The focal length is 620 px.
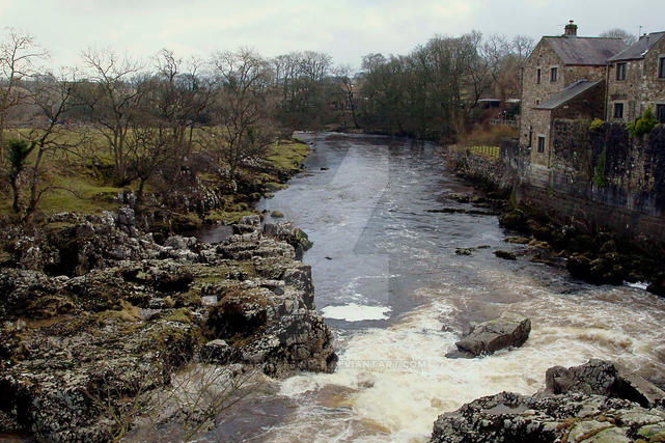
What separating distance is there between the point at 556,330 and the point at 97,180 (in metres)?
27.5

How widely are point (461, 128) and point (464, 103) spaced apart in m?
10.0

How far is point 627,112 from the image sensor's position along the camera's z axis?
120ft

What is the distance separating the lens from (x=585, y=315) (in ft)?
72.5

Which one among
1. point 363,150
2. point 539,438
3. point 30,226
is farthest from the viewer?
point 363,150

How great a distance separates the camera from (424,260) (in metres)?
29.6

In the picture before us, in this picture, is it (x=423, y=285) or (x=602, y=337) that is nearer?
(x=602, y=337)

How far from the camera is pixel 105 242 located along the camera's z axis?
81.1ft

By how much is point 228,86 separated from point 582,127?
34147 mm

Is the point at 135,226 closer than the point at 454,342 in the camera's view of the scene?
No

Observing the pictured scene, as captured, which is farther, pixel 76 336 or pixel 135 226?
pixel 135 226

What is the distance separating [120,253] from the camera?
2445cm

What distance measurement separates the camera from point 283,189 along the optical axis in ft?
166

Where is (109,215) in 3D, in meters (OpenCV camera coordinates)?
(-10.02, -0.27, 27.67)

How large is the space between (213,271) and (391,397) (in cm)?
863

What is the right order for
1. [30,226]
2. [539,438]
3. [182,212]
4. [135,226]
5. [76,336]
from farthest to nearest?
[182,212] → [135,226] → [30,226] → [76,336] → [539,438]

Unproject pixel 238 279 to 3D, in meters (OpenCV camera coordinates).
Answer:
(-3.16, 1.95, 20.54)

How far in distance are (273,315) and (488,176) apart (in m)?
38.1

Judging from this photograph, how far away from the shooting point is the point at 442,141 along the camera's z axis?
78437 millimetres

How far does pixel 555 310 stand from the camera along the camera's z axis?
74.2ft

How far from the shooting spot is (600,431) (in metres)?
10.6

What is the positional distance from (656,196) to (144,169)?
2692 cm

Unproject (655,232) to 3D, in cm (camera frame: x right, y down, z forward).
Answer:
(1547, 56, 2975)
